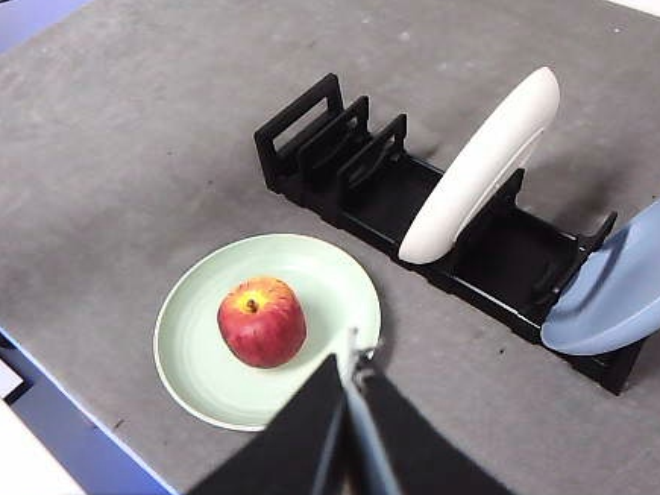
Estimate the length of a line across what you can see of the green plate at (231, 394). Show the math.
Real size ≈ 19.9 cm
Edges: (168, 391), (350, 256)
Size in the image = √((350 - 168)² + (391 - 256)²) = 227 px
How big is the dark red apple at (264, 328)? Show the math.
Real size ≈ 7.5 cm
Edges: (242, 283), (282, 363)
Size in the image = √((282 - 242)² + (363 - 283)²) = 89 px
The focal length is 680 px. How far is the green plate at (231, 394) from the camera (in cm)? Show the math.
Distance from the camera = focal length × real size / size in the image = 680 × 19.9 / 227 = 59.6 cm
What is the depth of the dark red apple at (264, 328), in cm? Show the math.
Distance from the camera = focal length × real size / size in the image = 680 × 7.5 / 89 = 57.3 cm
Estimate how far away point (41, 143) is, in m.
0.796
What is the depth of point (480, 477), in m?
0.086
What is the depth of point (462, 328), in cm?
60.6
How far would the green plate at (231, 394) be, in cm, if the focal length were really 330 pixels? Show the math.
Distance from the camera = focal length × real size / size in the image = 330 × 19.9 / 227 = 28.9 cm
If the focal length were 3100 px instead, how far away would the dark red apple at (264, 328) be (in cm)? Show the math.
Distance from the camera = focal length × real size / size in the image = 3100 × 7.5 / 89 = 261.2 cm
